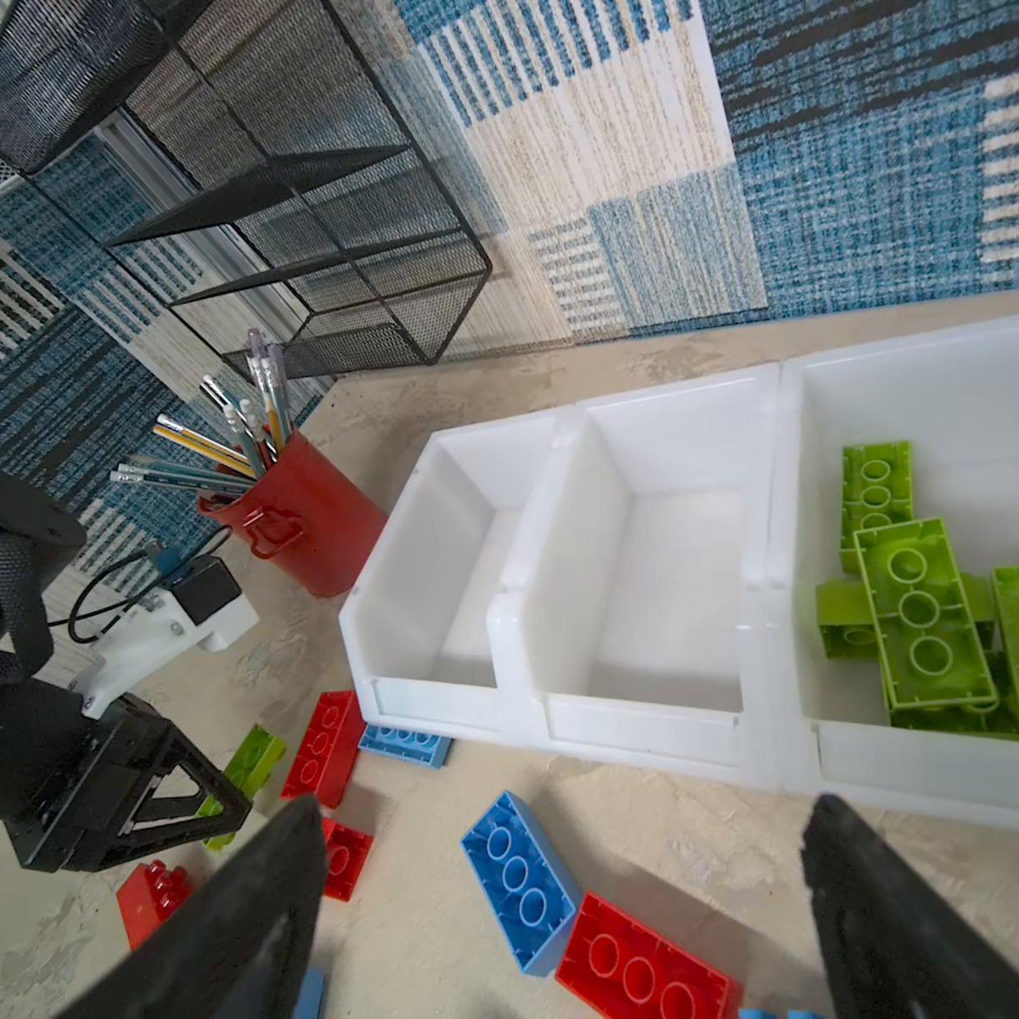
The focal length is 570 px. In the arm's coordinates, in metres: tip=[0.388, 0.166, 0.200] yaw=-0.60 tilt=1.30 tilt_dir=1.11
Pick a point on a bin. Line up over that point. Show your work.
Bin: at (977, 775)
Where the gripper would land: (786, 994)
Error right in the image ~ 0.083 m
Error up in the image ~ 0.043 m
Image right, in the arm's axes = (cos(yaw), sin(yaw)) = (cos(-0.60), sin(-0.60)) = (0.825, -0.565)
Image up, in the arm's axes = (-sin(yaw), cos(yaw)) = (0.565, 0.825)
Move = error right * image right + error up * image up = 0.083 * (0.825, -0.565) + 0.043 * (0.565, 0.825) = (0.093, -0.011) m
New position = tip + move = (0.388, 0.166) + (0.093, -0.011) = (0.481, 0.155) m
Distance to move = sqrt(0.093**2 + (-0.011)**2) = 0.094 m
Lined up before moving (within 0.02 m)? 0.094 >= 0.02, so no
